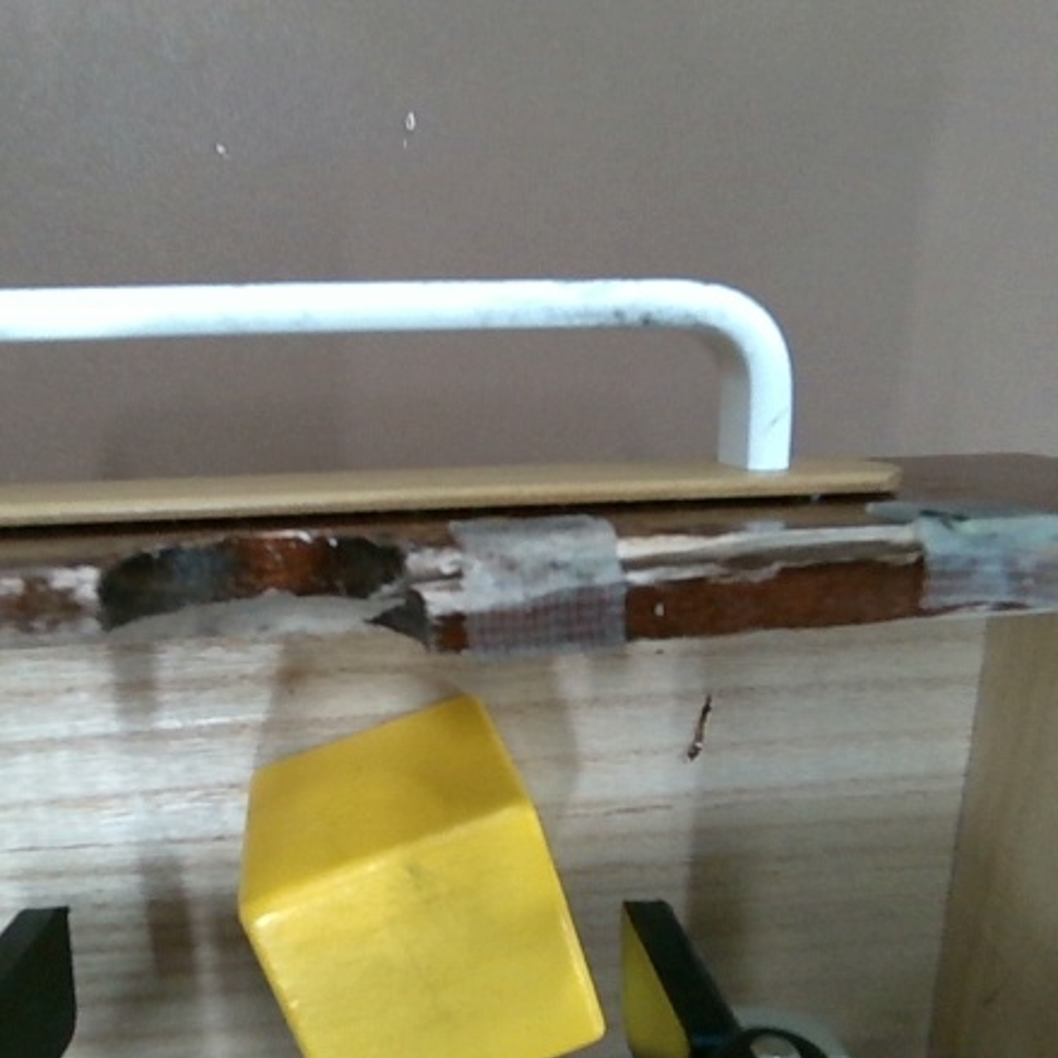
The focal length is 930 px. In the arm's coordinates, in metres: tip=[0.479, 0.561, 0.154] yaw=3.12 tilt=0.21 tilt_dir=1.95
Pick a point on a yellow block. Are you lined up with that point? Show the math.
Yellow block: pixel (400, 900)
Where the gripper would land: (348, 919)
Error right in the image ≈ 0.008 m
Error up in the image ≈ 0.016 m
Image right, in the arm's axes = (cos(yaw), sin(yaw)) = (cos(3.12), sin(3.12)) = (-1.000, 0.022)
Image up, in the arm's axes = (-sin(yaw), cos(yaw)) = (-0.022, -1.000)
Move = error right * image right + error up * image up = 0.008 * (-1.000, 0.022) + 0.016 * (-0.022, -1.000) = (-0.008, -0.016) m
New position = tip + move = (0.479, 0.561) + (-0.008, -0.016) = (0.471, 0.545) m
Distance to move = sqrt((-0.008)^2 + (-0.016)^2) = 0.018 m
Lined up (within 0.02 m)? 0.018 < 0.02, so yes
